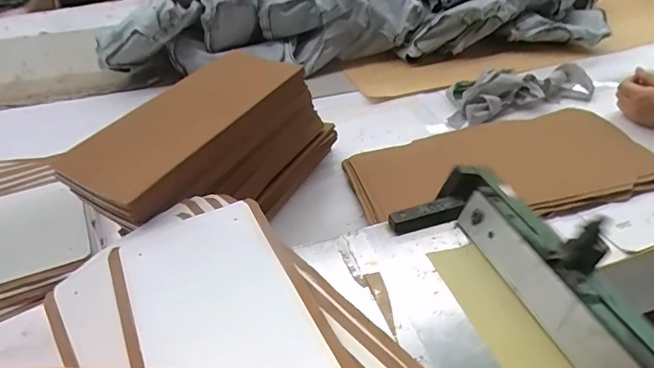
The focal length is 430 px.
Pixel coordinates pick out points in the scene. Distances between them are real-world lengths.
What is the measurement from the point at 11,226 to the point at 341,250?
44.3cm

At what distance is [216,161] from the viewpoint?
481 mm

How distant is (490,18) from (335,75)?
0.337 meters

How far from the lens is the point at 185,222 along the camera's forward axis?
0.412 m

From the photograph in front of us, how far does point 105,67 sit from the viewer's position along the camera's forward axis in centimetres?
84.5

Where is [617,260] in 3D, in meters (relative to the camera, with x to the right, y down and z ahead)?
(0.351, 0.092, 0.524)

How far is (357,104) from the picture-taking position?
0.828 metres

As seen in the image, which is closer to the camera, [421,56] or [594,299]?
[594,299]

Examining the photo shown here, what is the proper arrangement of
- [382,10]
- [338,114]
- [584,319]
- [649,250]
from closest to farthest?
[584,319] → [649,250] → [338,114] → [382,10]

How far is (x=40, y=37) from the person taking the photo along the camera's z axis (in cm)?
96.2

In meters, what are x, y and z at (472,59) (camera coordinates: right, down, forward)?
(0.314, -0.268, 0.939)

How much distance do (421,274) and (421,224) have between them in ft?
0.181

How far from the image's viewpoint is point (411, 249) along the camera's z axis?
39.9 centimetres

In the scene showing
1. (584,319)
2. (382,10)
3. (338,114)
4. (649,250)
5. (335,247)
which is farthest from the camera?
(382,10)

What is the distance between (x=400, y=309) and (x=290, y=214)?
1.015 ft

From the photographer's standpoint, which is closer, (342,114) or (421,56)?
(342,114)

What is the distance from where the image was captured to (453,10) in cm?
89.1

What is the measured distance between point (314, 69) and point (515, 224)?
2.039 ft

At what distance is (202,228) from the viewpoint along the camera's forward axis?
0.404 meters

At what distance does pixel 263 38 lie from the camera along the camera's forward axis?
36.48 inches

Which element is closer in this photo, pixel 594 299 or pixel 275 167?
pixel 594 299

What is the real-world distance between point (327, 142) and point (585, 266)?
401mm

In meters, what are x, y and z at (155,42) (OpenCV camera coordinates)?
(-0.323, -0.267, 0.817)
